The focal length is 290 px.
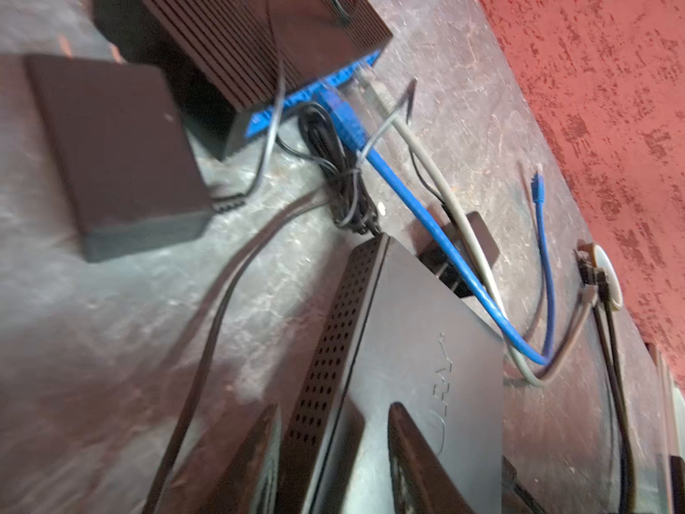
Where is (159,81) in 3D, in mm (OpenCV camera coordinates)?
(-59, -53, 91)

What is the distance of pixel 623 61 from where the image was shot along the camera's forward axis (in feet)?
1.440

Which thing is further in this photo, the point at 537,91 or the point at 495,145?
the point at 537,91

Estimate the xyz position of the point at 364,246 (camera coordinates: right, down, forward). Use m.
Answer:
(0.010, -0.004, 0.137)

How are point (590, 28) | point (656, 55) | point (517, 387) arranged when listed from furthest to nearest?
point (590, 28) → point (656, 55) → point (517, 387)

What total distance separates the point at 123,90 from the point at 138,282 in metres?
0.055

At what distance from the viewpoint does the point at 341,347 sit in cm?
11.1

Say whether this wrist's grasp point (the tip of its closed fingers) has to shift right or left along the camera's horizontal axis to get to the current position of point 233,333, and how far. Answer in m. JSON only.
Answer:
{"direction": "left", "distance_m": 0.037}

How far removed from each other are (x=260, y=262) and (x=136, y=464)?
0.071 meters

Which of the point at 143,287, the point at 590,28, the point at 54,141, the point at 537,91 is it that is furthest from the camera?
the point at 537,91

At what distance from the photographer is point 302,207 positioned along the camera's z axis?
0.143 m

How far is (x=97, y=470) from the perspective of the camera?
7.7cm

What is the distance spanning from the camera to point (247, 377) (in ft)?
0.350

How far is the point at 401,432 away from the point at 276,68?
0.423 feet

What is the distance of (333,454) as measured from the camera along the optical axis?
92 mm

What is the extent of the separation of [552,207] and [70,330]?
48.3 cm

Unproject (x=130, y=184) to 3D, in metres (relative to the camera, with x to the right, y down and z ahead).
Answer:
(-0.059, -0.019, 0.078)

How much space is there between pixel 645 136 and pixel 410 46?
0.438 metres

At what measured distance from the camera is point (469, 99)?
1.069 ft

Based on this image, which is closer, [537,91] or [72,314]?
[72,314]

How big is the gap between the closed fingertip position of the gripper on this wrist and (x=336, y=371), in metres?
0.016

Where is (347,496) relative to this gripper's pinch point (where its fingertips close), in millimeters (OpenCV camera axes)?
(5, 20, -3)

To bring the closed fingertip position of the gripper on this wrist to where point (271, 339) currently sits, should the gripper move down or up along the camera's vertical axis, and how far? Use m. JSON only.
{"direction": "up", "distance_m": 0.019}

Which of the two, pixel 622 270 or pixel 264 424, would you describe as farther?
pixel 622 270

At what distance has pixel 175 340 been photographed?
96 millimetres

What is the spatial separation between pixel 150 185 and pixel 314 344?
0.272 feet

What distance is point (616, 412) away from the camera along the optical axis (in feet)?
1.061
